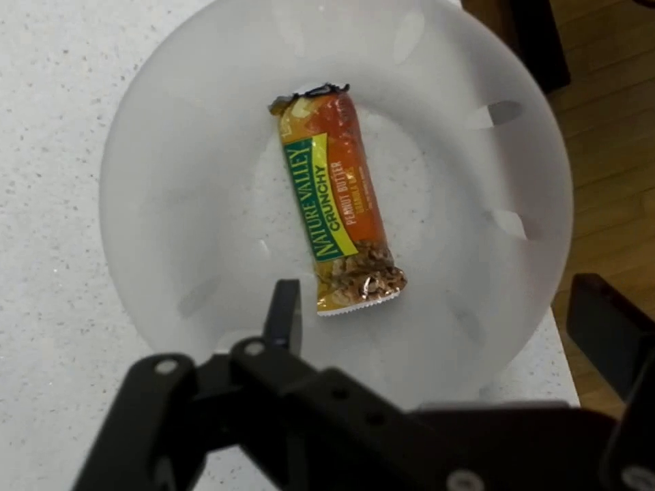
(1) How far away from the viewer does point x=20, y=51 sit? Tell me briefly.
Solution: It's 0.288 meters away.
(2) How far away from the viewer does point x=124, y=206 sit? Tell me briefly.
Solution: It's 0.242 meters away.
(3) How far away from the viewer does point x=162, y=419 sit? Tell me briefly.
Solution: It's 0.091 meters away.
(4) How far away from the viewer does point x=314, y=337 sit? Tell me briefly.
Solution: It's 0.301 meters away.
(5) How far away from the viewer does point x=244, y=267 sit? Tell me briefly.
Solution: It's 0.306 meters away.
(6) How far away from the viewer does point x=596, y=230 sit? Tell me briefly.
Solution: It's 1.158 meters away.
